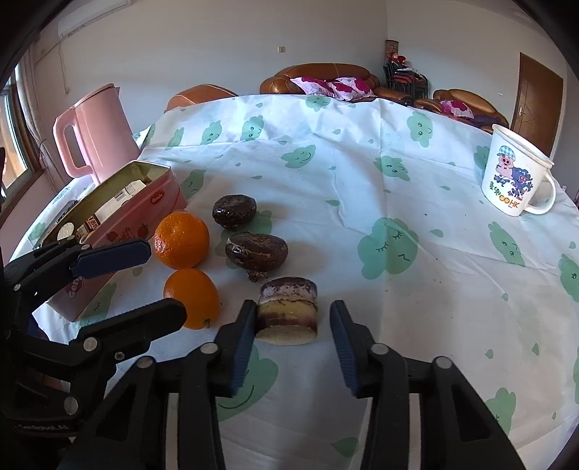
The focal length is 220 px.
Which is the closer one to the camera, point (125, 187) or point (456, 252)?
point (456, 252)

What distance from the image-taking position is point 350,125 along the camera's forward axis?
30.0cm

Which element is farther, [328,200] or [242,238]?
[328,200]

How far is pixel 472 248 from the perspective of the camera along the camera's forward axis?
154 millimetres

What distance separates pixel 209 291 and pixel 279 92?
261.2 cm

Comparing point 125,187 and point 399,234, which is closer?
point 399,234

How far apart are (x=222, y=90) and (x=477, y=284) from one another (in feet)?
5.085

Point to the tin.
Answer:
[152,166]

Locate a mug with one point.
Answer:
[514, 174]

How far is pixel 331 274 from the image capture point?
0.152m

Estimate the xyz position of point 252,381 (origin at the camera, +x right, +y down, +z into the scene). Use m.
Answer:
(-0.023, 0.075, 0.109)

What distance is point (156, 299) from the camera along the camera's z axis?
0.487ft

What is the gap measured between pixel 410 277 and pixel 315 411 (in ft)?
0.347

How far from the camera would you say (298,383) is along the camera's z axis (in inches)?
4.18

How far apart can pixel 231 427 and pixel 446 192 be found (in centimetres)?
30.1

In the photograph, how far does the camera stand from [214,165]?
28.8cm

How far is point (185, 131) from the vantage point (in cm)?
38.6

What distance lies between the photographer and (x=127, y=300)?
14.7 cm

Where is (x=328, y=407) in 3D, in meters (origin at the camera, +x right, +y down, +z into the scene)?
(0.019, 0.083, 0.094)
